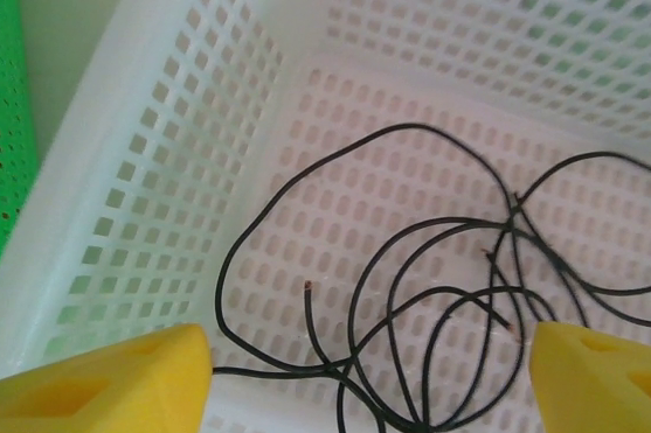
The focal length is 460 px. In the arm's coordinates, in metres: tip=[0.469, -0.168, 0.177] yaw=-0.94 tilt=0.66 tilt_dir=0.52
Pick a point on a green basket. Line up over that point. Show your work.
Green basket: at (12, 151)
Where the gripper would land: (345, 301)
Gap right in the image: about -0.171 m
Gap up in the image: about 0.076 m
Image right, in the arm's axes = (cos(yaw), sin(yaw)) = (cos(-0.94), sin(-0.94)) = (0.590, -0.808)
Image up, in the arm's axes = (-sin(yaw), cos(yaw)) = (0.808, 0.590)
Move = gap right * image right + gap up * image up = -0.171 * (0.590, -0.808) + 0.076 * (0.808, 0.590) = (-0.039, 0.183) m
Goal = tip + move = (0.469, -0.168) + (-0.039, 0.183) = (0.430, 0.015) m
Length of the move = sqrt((-0.039)^2 + 0.183^2) = 0.187 m
Lined up already (within 0.02 m)? 0.187 >= 0.02, so no
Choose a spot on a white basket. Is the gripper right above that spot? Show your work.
White basket: at (292, 26)
Where the gripper would land: (345, 301)
Gap right in the image: about -0.028 m
Gap up in the image: about 0.138 m
Image right, in the arm's axes = (cos(yaw), sin(yaw)) = (cos(-0.94), sin(-0.94)) = (0.590, -0.808)
Image up, in the arm's axes = (-sin(yaw), cos(yaw)) = (0.808, 0.590)
Move = gap right * image right + gap up * image up = -0.028 * (0.590, -0.808) + 0.138 * (0.808, 0.590) = (0.095, 0.104) m
Goal = tip + move = (0.469, -0.168) + (0.095, 0.104) = (0.564, -0.064) m
Length of the move = sqrt(0.095^2 + 0.104^2) = 0.141 m
Lined up (within 0.02 m)? 0.141 >= 0.02, so no
